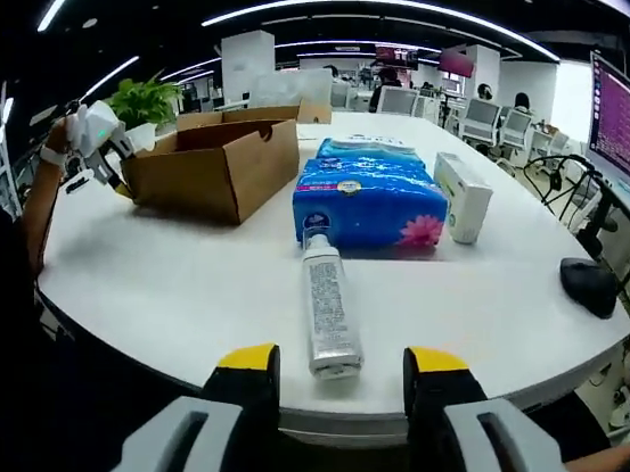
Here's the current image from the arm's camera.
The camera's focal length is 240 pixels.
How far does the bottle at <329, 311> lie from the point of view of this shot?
12.6cm
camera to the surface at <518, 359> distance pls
10.9cm
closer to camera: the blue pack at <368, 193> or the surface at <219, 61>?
the blue pack at <368, 193>
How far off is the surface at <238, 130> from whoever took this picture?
37.2cm
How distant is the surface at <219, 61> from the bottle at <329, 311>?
652.7cm
